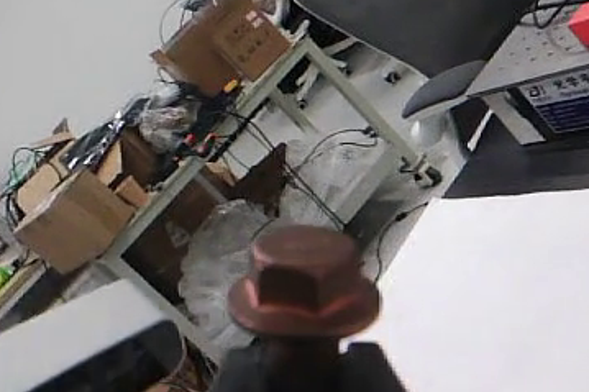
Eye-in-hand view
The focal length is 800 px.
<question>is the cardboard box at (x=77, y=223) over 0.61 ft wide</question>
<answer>Yes</answer>
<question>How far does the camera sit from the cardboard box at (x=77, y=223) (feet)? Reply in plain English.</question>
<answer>In this image, the depth of the cardboard box at (x=77, y=223) is roughly 7.4 ft.</answer>
